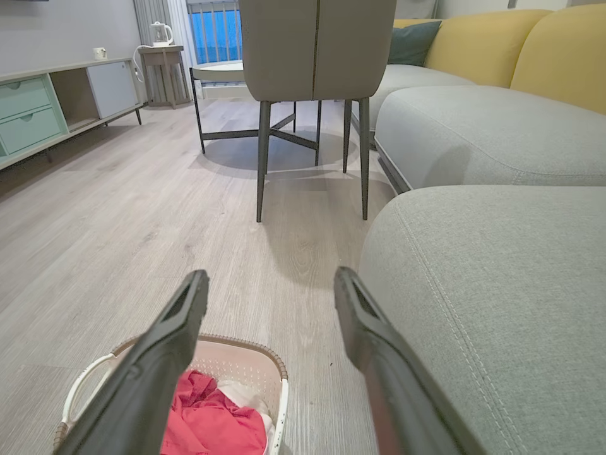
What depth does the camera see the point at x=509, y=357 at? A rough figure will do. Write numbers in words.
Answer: twenty-eight centimetres
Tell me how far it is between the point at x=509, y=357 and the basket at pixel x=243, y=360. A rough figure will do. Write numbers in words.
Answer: thirty-eight centimetres
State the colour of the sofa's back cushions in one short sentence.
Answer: The sofa's back cushions are yellow.
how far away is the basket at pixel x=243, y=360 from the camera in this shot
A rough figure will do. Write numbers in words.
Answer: fifty-one centimetres
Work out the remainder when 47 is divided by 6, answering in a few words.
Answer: The remainder is 5.
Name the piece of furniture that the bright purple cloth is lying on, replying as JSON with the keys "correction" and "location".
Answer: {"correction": "The bright cloth is red, not purple, and it is not on furniture.", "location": "in the basket on the floor"}
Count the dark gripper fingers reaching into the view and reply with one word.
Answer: Two
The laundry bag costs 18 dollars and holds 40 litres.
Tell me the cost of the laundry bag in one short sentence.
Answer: The laundry bag costs 18 dollars.
